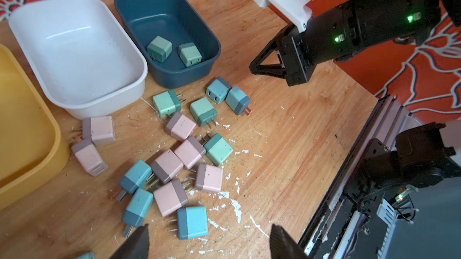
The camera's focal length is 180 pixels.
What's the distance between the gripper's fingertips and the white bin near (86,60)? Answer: 430 millimeters
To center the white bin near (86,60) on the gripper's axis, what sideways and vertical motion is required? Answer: 257 millimeters to the left, 44 millimeters up
